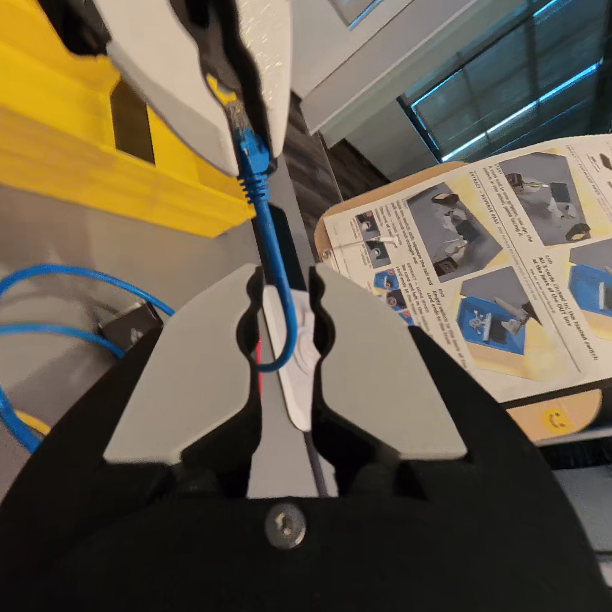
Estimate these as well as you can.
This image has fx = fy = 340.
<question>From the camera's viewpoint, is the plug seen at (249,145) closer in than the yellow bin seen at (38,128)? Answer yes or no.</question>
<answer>Yes.</answer>
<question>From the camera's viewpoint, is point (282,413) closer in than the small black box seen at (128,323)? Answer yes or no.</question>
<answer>No.</answer>
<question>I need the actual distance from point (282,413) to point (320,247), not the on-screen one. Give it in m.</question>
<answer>0.236 meters.</answer>
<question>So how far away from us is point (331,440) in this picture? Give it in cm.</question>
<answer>7.4 centimeters.</answer>
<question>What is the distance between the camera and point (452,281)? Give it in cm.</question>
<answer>41.9 centimeters.</answer>
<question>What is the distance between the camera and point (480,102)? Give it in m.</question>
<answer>4.335 meters.</answer>
